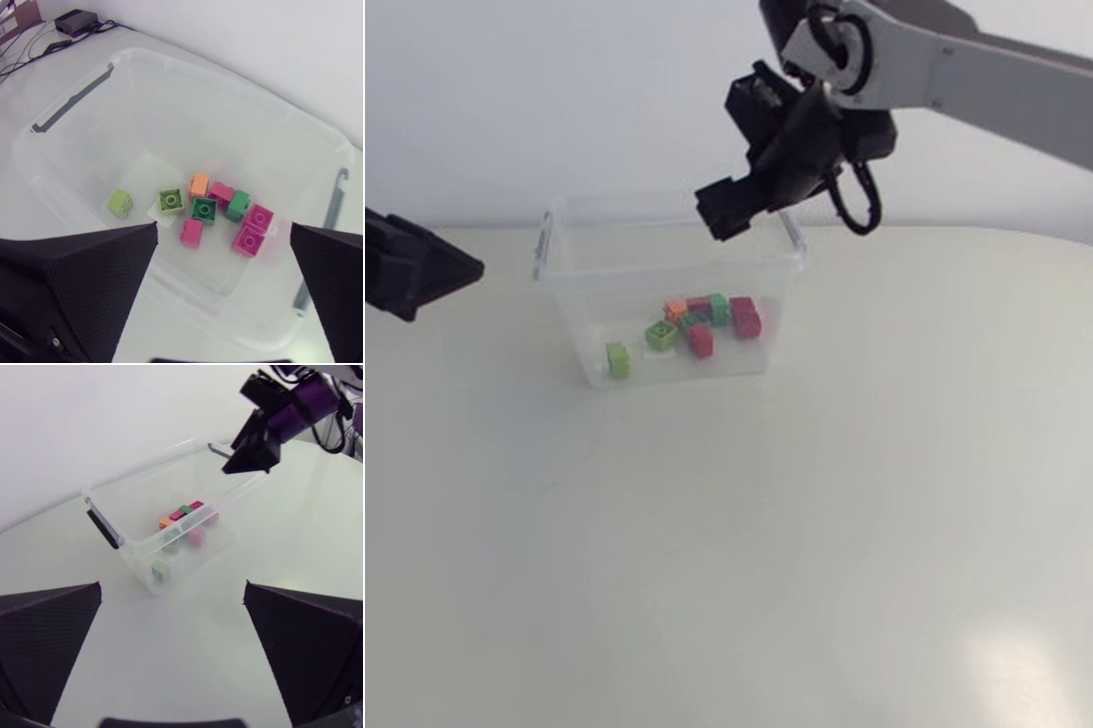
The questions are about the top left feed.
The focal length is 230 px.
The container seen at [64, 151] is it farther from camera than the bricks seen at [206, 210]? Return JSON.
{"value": false}

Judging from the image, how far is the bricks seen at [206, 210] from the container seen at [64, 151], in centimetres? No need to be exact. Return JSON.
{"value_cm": 20}

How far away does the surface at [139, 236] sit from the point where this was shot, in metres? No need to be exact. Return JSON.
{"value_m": 0.09}

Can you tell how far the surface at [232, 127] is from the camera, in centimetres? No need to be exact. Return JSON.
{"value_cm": 24}

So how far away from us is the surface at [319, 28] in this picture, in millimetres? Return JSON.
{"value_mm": 276}

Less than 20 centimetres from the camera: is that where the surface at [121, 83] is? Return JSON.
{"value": false}

